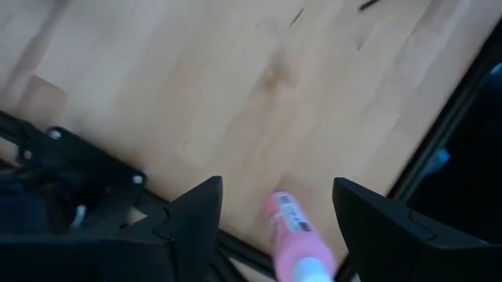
Question: What lateral correction lines the TCP up with the pink bottle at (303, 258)?
Answer: right: 3.0 cm

Question: How much more must the gripper move forward for its fingers to be level with the pink bottle?
Answer: 6.1 cm

Question: In the wrist camera, up or down from the end effector centerline, how far is the pink bottle?
Answer: down: 10.0 cm

